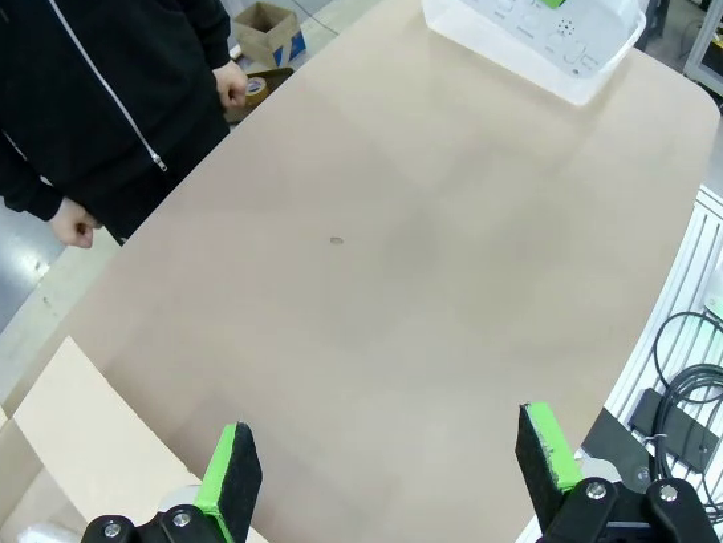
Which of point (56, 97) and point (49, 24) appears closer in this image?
point (49, 24)

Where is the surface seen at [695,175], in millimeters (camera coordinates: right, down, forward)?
(475, -140, 556)

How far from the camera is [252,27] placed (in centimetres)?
193.3

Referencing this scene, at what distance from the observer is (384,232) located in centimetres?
56.7

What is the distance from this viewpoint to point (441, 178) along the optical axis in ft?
1.94

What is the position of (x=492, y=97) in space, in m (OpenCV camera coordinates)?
(0.187, -0.249, 0.638)

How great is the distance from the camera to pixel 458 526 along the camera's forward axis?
0.43m

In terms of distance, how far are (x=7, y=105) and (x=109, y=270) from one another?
0.28m

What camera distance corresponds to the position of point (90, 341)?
1.797 ft

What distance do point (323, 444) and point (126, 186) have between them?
0.51 m

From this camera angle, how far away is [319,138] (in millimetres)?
637

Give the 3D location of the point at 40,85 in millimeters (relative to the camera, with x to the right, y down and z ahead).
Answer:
(-416, -245, 492)

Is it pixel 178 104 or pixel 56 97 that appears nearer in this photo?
pixel 56 97

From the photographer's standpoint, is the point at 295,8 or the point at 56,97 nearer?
the point at 56,97

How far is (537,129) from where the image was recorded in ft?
2.00

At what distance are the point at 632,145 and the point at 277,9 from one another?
1.77 metres

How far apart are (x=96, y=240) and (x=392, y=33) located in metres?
1.53

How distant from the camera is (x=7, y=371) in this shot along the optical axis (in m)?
1.53

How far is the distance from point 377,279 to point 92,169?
1.509 ft

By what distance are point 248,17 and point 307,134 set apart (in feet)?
5.33

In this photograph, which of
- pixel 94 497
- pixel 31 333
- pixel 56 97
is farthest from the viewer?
pixel 31 333

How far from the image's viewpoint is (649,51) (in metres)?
1.83

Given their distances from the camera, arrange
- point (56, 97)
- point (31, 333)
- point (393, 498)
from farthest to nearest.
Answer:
point (31, 333)
point (56, 97)
point (393, 498)
